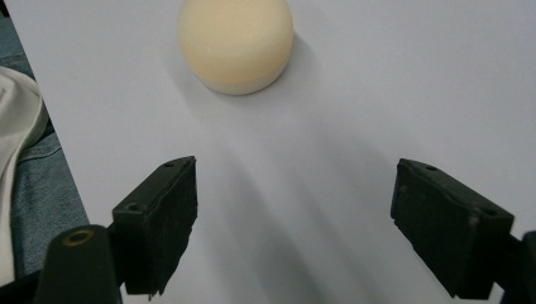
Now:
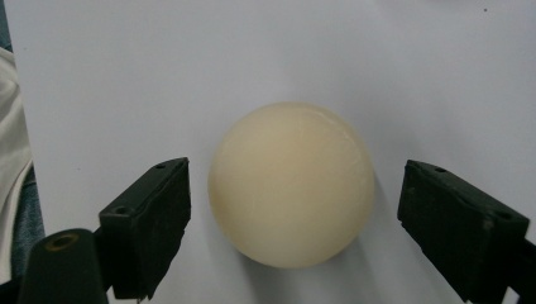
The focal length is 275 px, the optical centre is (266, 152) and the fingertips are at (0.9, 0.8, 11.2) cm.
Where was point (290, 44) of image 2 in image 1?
out of view
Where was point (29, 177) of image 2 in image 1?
[22, 156]
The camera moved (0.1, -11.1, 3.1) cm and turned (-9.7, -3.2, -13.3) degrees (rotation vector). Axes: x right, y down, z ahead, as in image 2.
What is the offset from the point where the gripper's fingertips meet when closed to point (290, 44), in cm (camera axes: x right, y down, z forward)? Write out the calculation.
Match in image 1: out of view, so can't triangulate
Estimated depth: about 15.3 cm
Right of the camera = (x - centre x) * depth / focal length = (290 - 266) * 15.3 / 275 = 1.3 cm
Down from the camera = (y - centre y) * depth / focal length = (44 - 152) * 15.3 / 275 = -6.0 cm
From the fingertips = (right, down, depth) - fingertips = (1.3, -6.0, 15.3) - (0.9, 0.8, 11.2) = (0.4, -6.8, 4.1) cm
Would the fingertips close on that exact spot? no
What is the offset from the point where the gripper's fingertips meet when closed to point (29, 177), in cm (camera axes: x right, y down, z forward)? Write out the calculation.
Match in image 1: (22, 156)
Lens distortion: small
Corrected for the turn = (22, 156) rotated by (9.7, 3.2, 13.3) degrees = (52, 56)
Disparity in y = 56 - 177 = -121 px
Pixels from centre = 56 - 152 = -96 px
Depth = (focal length * move down - pixels from centre * move ahead) / disparity = (275 * (-11.1) - (-96) * 3.1) / (-121) = (-3052.5 - (-297.6)) / (-121) = -2754.9 / (-121) = 22.8 cm
Right of the camera: about -19.9 cm
Down from the camera: about 2.1 cm
From the fingertips = (right, down, depth) - fingertips = (-19.9, 2.1, 22.8) - (0.9, 0.8, 11.2) = (-20.8, 1.3, 11.6) cm
Would the fingertips close on that exact spot? no
